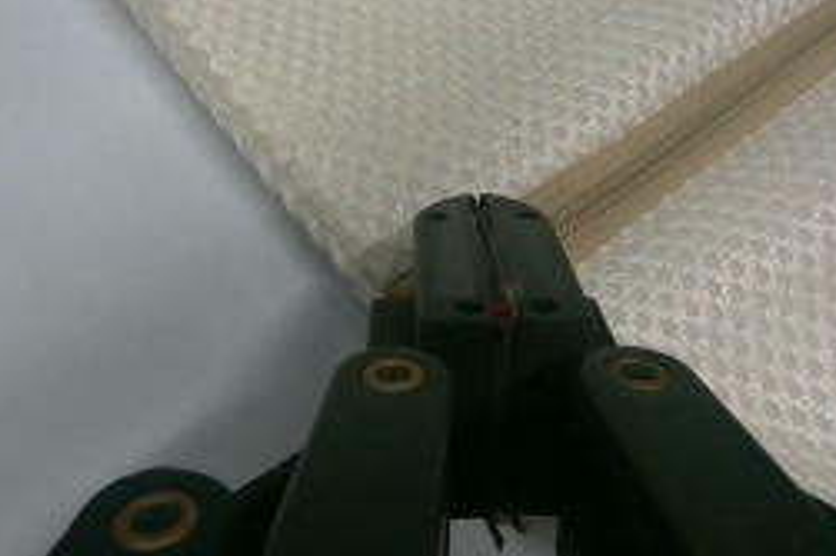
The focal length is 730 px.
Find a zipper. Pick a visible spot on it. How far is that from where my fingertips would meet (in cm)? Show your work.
Where the fingertips would meet: at (468, 284), depth: about 11.4 cm
Zipper: at (621, 181), depth: about 11.4 cm
Forward = object depth - fingertip depth = 11.4 - 11.4 = 0.0 cm
Right of the fingertips: about 2.4 cm
Down from the fingertips: about -1.6 cm
Straight-line distance = sqrt(forward^2 + right^2 + down^2) = sqrt(0.0^2 + 2.4^2 + (-1.6)^2) = 2.9 cm
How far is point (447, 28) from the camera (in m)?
0.13
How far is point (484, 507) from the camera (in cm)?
7.7
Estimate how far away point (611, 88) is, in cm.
12.2
